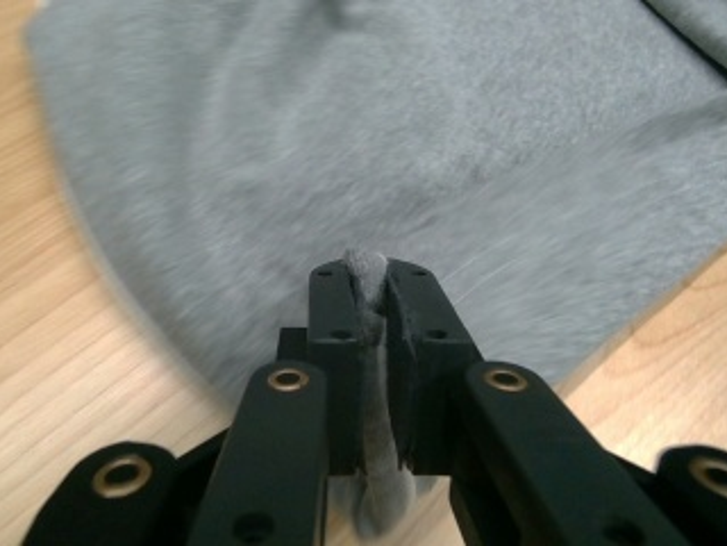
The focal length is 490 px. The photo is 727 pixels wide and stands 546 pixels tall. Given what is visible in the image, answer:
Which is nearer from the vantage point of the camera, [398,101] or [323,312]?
[323,312]

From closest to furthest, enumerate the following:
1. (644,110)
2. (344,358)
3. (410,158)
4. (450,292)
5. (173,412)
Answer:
(344,358) → (173,412) → (450,292) → (410,158) → (644,110)

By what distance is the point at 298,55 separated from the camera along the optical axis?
187 mm

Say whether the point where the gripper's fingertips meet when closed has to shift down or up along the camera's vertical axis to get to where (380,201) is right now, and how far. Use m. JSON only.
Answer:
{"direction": "up", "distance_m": 0.031}

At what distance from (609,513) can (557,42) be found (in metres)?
0.21

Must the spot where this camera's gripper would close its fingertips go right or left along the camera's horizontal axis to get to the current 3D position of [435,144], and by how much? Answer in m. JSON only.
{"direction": "right", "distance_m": 0.026}

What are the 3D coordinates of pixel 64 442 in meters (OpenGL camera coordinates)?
(-0.078, -0.044, -0.121)

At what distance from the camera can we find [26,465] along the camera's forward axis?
11.7cm

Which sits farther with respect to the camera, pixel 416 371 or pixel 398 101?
pixel 398 101

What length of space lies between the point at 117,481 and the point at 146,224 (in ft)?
0.32

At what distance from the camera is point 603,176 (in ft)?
0.60

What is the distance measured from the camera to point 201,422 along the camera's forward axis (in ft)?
0.39

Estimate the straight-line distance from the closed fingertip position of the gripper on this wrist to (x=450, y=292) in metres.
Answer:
0.04

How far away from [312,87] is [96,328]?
0.11 metres

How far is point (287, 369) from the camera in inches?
2.94

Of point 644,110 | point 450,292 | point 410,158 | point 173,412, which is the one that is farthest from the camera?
point 644,110

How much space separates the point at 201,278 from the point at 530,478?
0.326ft

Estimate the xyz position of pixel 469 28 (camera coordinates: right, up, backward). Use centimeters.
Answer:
(4.4, 10.4, -21.3)

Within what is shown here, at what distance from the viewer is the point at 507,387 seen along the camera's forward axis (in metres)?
0.07

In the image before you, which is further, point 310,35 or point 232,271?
point 310,35

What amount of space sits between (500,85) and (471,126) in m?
0.03

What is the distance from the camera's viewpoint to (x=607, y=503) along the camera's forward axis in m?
0.05

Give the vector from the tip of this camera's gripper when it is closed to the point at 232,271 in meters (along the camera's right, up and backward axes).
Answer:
(-0.035, 0.008, -0.020)

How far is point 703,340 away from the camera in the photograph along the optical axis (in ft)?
0.52

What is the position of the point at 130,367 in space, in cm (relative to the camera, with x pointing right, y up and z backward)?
(-6.5, -2.6, -13.2)

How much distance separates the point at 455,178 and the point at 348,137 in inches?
1.56

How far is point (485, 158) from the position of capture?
0.18m
